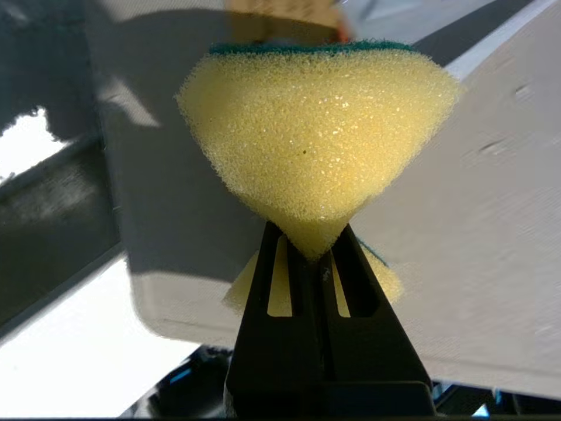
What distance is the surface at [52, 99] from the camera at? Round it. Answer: Approximately 0.37 m.
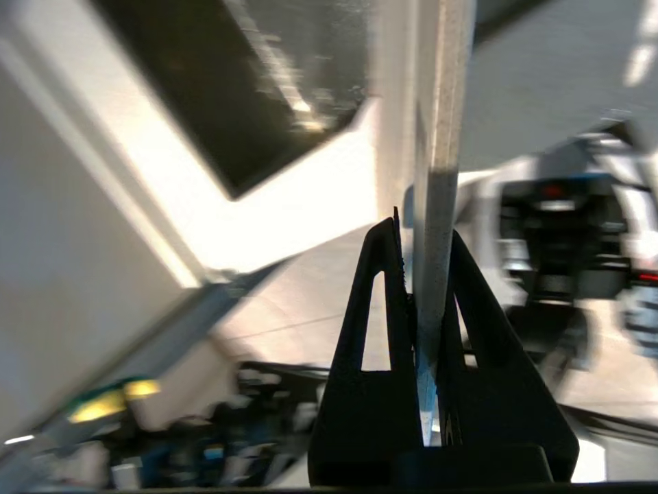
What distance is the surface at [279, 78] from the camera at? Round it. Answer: Approximately 0.74 m.
